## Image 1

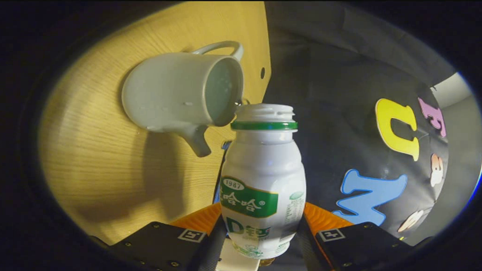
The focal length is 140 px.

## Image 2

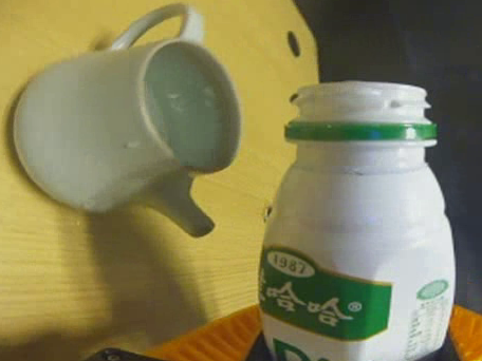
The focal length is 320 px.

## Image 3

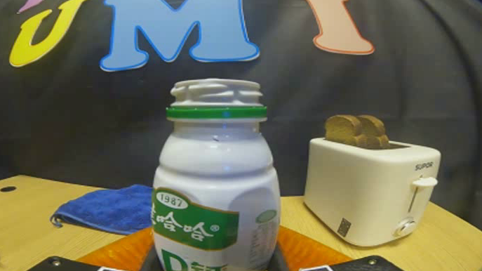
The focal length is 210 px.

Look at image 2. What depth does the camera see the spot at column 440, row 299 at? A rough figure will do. roughly 7cm
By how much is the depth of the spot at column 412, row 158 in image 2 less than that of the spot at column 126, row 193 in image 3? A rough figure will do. 30cm
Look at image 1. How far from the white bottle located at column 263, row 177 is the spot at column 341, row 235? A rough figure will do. roughly 7cm
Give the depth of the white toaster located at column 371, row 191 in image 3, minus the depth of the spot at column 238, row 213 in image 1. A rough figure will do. 13cm
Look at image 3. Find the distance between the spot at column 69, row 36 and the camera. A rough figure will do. roughly 34cm
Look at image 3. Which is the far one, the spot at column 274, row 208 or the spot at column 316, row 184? the spot at column 316, row 184
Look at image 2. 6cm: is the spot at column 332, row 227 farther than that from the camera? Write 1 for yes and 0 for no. 1
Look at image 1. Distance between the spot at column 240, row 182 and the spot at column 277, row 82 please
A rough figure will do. roughly 61cm
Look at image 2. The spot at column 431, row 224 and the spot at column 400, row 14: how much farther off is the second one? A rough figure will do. roughly 41cm
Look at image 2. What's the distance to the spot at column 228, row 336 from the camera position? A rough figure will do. roughly 11cm
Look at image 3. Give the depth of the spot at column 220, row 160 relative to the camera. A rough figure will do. roughly 8cm
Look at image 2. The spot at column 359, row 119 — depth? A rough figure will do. roughly 8cm
